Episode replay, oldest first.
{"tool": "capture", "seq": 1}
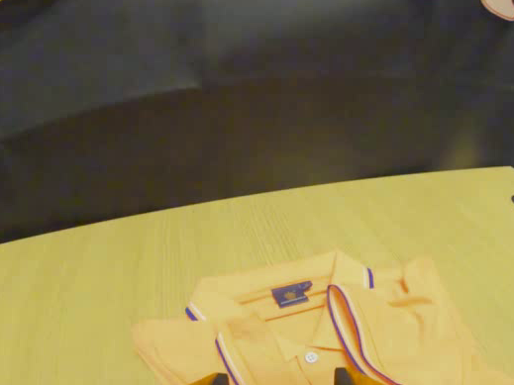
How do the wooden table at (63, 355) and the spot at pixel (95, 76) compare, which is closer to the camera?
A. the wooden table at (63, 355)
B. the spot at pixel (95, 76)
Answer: A
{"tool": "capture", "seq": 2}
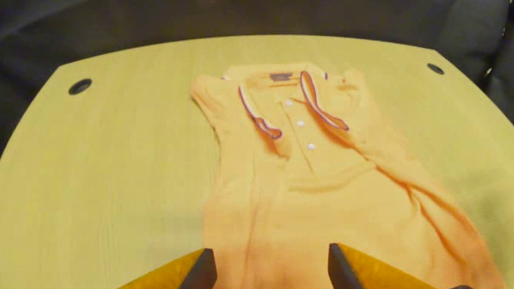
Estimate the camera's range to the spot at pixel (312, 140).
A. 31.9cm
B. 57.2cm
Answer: A
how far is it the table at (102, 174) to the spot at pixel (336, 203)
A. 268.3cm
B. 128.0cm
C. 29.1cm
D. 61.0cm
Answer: C
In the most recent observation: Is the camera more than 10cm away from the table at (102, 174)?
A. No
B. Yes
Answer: B
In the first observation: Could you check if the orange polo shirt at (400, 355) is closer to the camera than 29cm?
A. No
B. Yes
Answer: B
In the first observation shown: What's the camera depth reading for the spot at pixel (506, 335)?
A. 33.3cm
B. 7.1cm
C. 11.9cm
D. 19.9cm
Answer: D
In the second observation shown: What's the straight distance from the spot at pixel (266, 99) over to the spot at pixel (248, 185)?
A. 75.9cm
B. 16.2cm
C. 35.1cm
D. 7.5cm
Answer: B
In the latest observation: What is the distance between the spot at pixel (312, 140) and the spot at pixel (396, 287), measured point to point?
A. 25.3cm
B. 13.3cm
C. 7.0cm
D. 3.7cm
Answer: A
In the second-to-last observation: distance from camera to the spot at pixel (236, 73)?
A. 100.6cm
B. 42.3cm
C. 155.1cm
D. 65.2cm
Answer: B
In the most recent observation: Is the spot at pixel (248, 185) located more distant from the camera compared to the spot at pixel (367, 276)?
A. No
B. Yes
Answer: B
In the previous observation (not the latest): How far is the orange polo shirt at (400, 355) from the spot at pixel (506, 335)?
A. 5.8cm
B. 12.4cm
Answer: B
